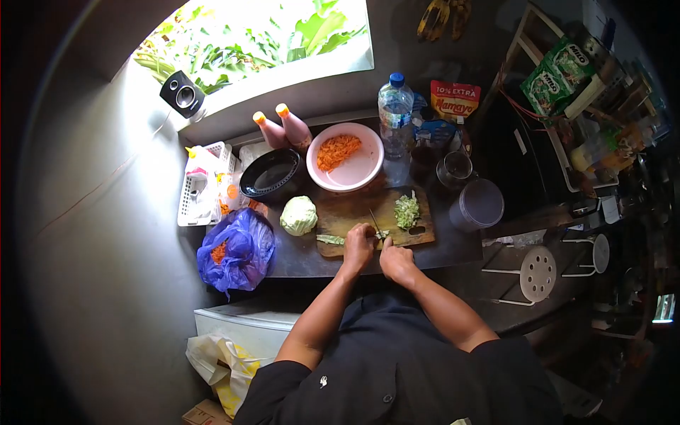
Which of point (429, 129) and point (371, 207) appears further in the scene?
point (371, 207)

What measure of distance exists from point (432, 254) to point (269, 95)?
27.15 inches

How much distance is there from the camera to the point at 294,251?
66.9 cm

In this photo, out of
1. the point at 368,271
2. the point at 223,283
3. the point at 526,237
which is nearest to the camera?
the point at 223,283

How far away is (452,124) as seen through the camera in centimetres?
54.6

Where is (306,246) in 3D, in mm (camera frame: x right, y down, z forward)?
(-145, 97, 662)

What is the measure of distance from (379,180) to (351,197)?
0.347ft

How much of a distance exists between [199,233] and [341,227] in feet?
1.945

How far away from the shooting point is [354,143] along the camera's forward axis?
26.74 inches

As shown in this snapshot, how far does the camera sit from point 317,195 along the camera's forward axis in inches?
27.79

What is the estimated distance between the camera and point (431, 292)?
1.368 feet

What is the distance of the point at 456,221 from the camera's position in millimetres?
589

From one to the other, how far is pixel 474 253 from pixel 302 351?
553mm

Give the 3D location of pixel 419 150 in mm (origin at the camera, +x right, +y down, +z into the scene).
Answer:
(186, -184, 576)

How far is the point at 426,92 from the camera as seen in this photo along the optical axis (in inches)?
22.78

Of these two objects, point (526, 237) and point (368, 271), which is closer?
point (368, 271)

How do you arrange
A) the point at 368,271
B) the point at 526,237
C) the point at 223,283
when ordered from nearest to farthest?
1. the point at 223,283
2. the point at 368,271
3. the point at 526,237

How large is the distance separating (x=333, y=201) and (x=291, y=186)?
14.3cm

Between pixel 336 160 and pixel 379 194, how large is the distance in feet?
0.590

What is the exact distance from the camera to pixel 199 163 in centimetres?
61.0

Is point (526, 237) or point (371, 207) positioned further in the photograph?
point (526, 237)

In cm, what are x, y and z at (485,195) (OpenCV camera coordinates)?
(33.2, -5.1, 47.1)

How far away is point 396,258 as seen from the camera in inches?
20.09
